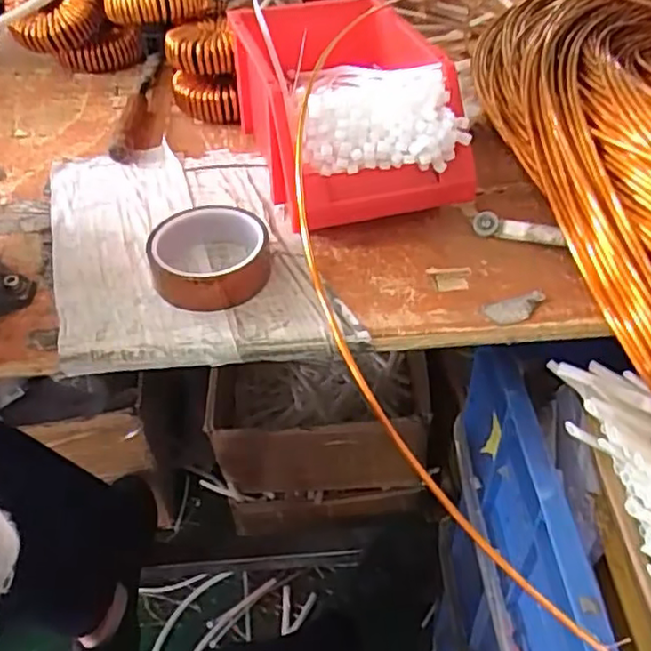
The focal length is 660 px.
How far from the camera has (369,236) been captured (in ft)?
1.812

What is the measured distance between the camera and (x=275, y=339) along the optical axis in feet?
1.531

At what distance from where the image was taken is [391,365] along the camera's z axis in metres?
1.125

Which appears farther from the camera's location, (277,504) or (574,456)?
(277,504)

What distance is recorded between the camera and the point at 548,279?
19.98 inches

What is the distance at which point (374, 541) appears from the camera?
1031mm

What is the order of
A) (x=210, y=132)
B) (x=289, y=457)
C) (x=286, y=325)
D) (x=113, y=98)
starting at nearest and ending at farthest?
(x=286, y=325), (x=210, y=132), (x=113, y=98), (x=289, y=457)

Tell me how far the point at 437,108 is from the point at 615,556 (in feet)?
1.229

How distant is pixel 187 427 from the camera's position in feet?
4.090

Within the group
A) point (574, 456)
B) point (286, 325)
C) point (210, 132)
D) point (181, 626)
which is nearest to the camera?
point (286, 325)

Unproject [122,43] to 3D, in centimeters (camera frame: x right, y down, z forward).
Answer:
(-24.8, -34.4, 79.0)

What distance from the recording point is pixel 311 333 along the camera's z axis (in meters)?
0.469

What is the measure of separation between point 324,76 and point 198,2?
7.64 inches

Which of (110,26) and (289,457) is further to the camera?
(289,457)

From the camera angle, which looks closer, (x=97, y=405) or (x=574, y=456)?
(x=574, y=456)

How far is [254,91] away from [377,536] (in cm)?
70.7

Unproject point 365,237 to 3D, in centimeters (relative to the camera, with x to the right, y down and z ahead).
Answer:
(3.3, -7.4, 55.3)

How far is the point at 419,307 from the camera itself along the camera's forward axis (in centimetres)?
48.8

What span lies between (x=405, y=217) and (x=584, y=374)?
191 mm

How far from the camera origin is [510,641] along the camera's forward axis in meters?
0.569

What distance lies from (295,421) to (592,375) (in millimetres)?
578

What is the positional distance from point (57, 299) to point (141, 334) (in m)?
0.083

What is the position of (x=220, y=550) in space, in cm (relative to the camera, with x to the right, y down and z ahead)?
(-16.0, 34.1, 100.5)
